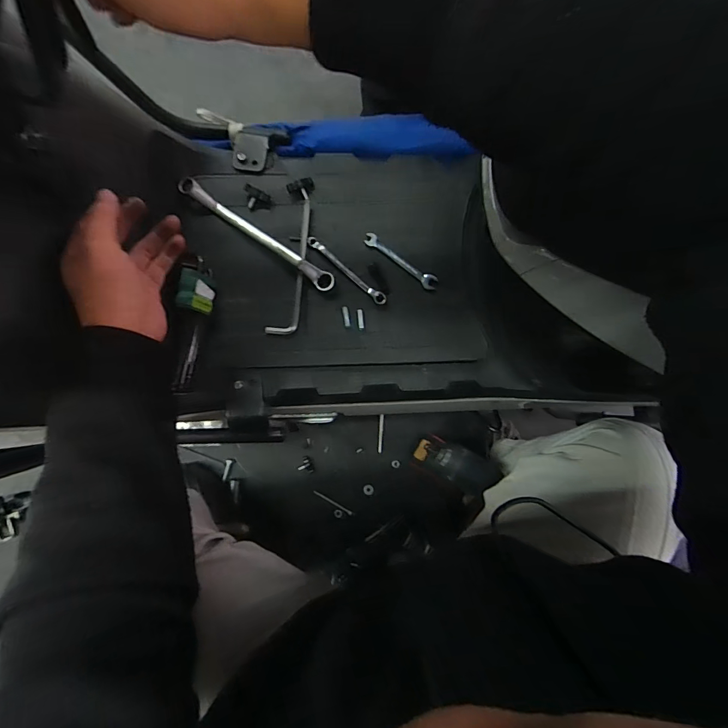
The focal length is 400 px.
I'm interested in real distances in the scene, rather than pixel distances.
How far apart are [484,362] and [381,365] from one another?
0.465 feet

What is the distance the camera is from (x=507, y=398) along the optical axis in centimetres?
58.0

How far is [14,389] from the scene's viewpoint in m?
0.356

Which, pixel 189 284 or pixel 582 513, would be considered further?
pixel 189 284

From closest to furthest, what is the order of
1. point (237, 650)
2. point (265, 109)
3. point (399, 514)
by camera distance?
point (237, 650), point (399, 514), point (265, 109)

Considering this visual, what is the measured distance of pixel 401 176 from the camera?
1.959 ft

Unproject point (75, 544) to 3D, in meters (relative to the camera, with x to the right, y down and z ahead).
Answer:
(-0.199, 0.125, 0.275)

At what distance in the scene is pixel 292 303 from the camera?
55.5cm

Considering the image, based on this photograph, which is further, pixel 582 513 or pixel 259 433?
pixel 259 433

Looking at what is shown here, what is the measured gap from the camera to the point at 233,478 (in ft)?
2.785

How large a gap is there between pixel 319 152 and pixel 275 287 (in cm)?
24.0

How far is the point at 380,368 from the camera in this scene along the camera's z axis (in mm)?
558

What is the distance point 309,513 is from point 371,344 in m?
0.487

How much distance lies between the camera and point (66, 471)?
29.5cm

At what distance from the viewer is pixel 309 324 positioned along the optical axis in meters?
0.552

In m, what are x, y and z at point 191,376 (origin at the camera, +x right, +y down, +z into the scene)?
(-0.230, 0.016, 0.531)

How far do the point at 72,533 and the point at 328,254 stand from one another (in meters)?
0.427

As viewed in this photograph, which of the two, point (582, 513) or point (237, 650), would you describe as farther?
point (582, 513)

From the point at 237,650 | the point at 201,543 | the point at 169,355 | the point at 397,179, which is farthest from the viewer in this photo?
the point at 397,179

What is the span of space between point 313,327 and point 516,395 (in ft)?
1.002

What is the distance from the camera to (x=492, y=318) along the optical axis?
1.723ft

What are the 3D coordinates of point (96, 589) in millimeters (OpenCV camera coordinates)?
(-178, 150, 265)

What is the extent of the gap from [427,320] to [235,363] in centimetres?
27.0
